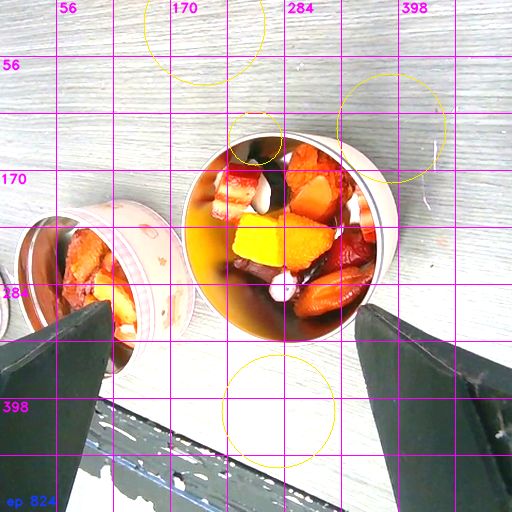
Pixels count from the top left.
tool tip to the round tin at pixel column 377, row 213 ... 3.5 inches.
